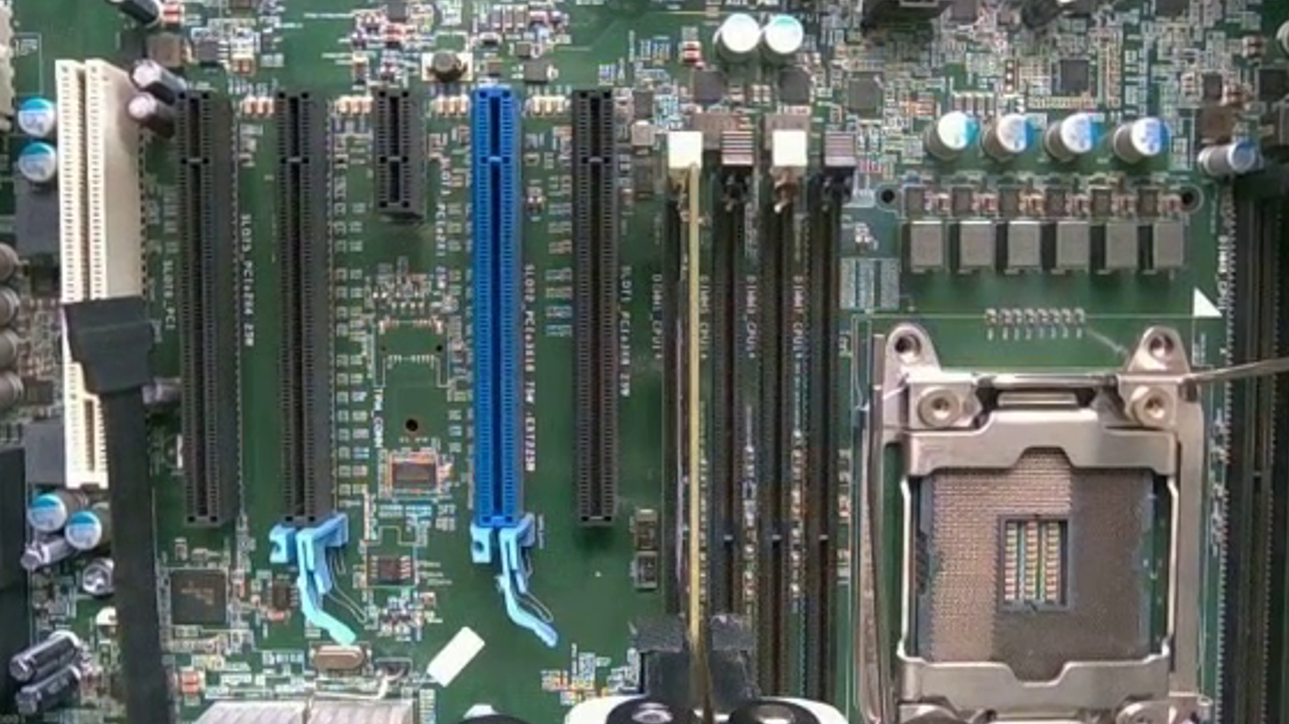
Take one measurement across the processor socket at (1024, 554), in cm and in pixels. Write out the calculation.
Actual size ≈ 7.6 cm
Endpoints: (858, 552), (1199, 558)
Size in the image = √((1199 - 858)² + (558 - 552)²) = 341 px
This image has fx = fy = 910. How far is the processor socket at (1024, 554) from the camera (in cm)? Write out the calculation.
Depth = focal length × actual size / size in the image = 910 × 7.6 / 341 = 20.3 cm
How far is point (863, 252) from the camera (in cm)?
19.6
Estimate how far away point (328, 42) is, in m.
0.192
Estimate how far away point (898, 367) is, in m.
0.195
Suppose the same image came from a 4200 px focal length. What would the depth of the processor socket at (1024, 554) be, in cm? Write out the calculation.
Depth = focal length × actual size / size in the image = 4200 × 7.6 / 341 = 93.6 cm
